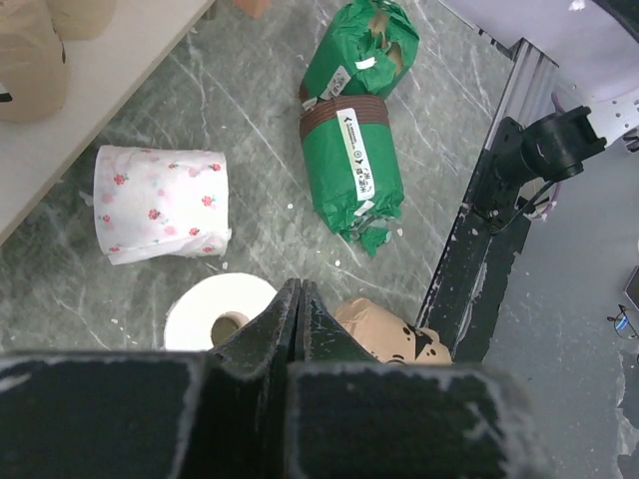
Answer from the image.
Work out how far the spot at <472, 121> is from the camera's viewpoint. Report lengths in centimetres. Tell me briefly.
The camera is 64.1 cm from the spot at <472, 121>.
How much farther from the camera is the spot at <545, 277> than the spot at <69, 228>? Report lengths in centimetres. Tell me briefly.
Approximately 20.0 cm.
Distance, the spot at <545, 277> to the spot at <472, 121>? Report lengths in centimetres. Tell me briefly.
About 27.8 cm apart.
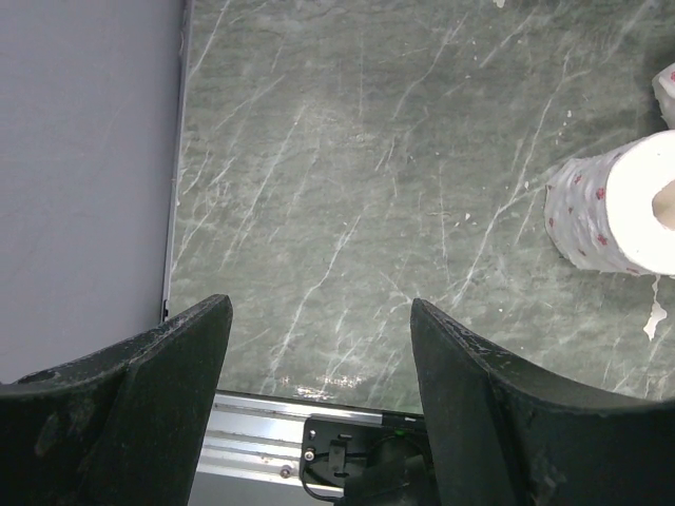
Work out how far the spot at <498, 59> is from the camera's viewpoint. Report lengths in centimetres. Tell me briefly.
The camera is 41.9 cm from the spot at <498, 59>.
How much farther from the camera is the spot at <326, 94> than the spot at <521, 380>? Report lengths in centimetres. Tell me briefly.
Approximately 35.7 cm.
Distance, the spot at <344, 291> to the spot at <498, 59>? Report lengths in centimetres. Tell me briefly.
About 28.7 cm apart.
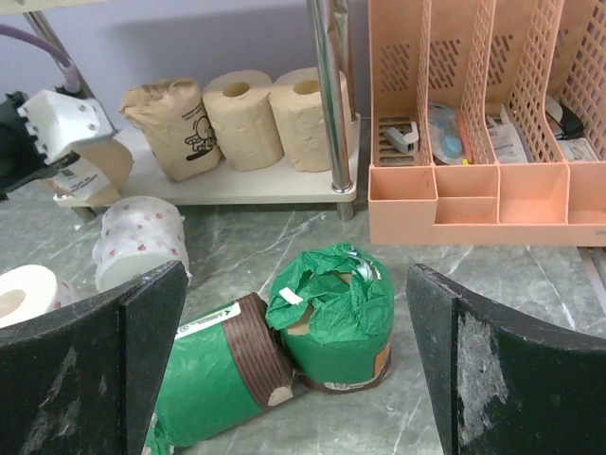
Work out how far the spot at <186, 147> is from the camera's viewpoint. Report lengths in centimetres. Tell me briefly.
The camera is 53.5 cm from the spot at <186, 147>.
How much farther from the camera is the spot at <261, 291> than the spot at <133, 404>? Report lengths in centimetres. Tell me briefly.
Approximately 40.5 cm.
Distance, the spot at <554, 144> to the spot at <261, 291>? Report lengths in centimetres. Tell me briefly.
About 43.7 cm apart.
